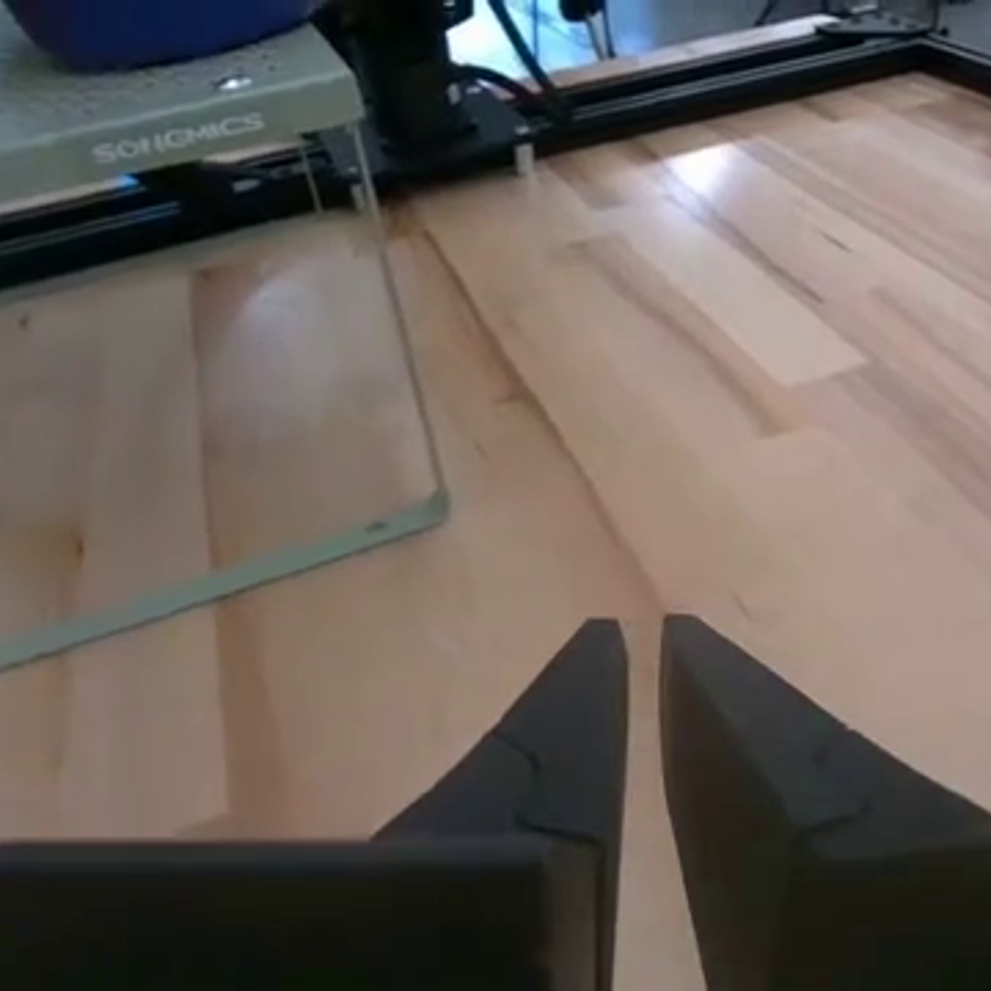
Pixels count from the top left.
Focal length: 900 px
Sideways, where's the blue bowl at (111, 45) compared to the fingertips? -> 13.9 centimeters left
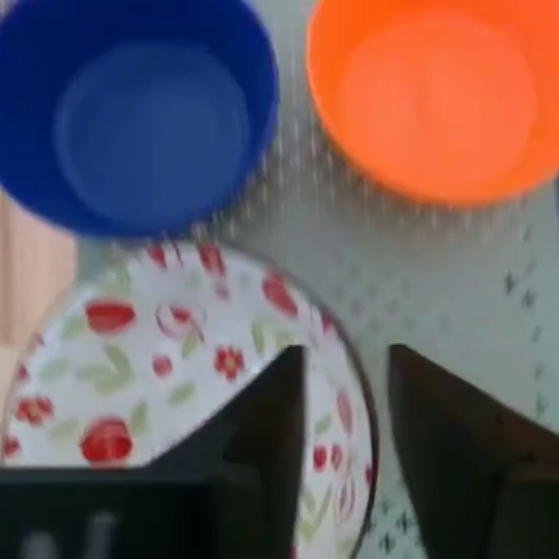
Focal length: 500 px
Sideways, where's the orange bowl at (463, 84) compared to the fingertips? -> 6.2 centimeters right
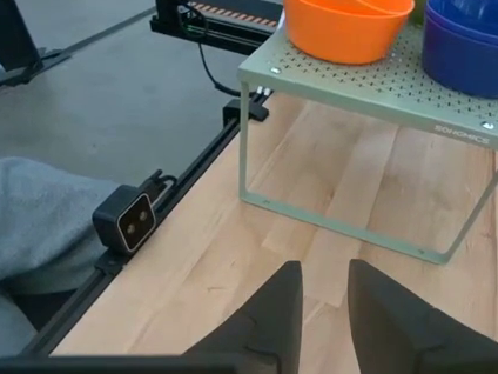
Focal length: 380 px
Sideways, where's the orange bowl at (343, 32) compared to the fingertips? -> 3.2 centimeters right
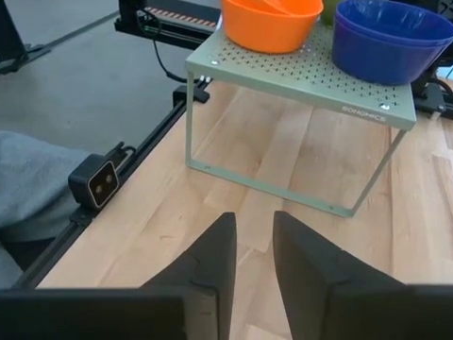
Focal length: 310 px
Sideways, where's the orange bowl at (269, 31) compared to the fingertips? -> 3.2 centimeters right
